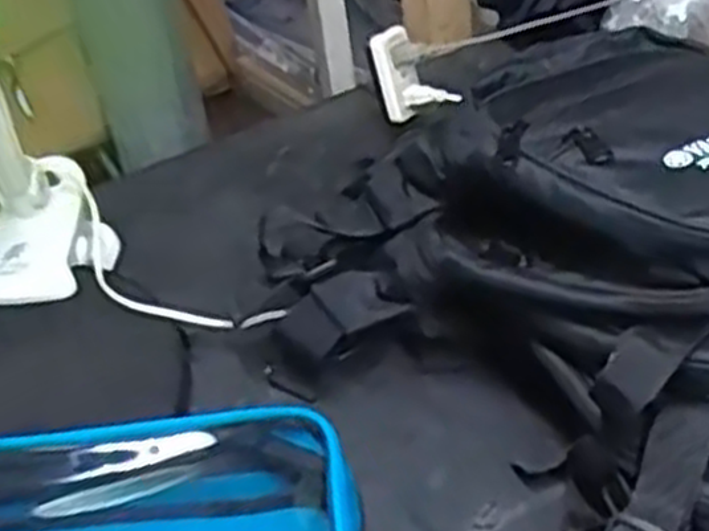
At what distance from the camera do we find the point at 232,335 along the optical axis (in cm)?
70.5

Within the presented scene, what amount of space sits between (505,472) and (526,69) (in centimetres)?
25.1

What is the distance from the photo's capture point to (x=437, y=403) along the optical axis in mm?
659

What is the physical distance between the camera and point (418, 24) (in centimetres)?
123.2

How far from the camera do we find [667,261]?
0.478 metres

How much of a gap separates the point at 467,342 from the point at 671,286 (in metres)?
0.213

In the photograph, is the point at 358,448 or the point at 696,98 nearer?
the point at 696,98

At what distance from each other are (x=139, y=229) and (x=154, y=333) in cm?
15.6

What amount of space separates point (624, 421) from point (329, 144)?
1.674ft

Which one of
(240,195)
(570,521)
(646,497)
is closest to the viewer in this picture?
(646,497)

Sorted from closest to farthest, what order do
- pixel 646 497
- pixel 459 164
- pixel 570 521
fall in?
1. pixel 646 497
2. pixel 570 521
3. pixel 459 164

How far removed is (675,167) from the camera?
0.503 meters

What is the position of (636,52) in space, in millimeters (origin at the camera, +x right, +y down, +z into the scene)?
(182, -138, 631)

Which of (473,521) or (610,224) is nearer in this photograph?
(610,224)

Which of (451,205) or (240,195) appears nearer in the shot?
(451,205)

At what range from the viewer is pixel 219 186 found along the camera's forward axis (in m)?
0.944

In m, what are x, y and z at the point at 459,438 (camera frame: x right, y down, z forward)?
(0.065, 0.107, 0.629)

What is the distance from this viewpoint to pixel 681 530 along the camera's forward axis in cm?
46.7

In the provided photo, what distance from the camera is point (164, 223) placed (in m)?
0.849

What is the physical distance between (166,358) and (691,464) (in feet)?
1.215

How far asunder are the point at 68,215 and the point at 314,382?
23.5cm

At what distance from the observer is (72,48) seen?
1203mm

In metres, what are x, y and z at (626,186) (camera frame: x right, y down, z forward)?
(0.138, -0.040, 0.500)
